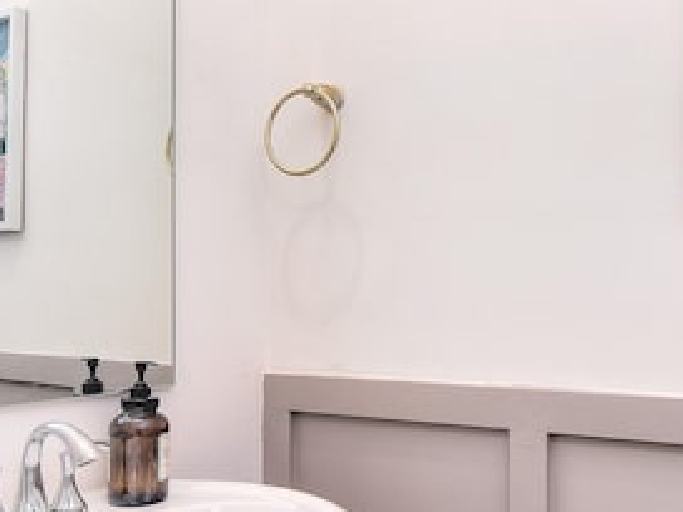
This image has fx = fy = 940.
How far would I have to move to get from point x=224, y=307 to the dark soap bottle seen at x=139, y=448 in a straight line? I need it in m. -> approx. 0.32 metres
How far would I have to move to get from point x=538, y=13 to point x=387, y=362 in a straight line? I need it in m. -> approx. 0.57 metres
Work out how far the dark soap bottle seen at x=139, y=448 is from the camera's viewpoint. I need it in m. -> approx. 1.25 metres
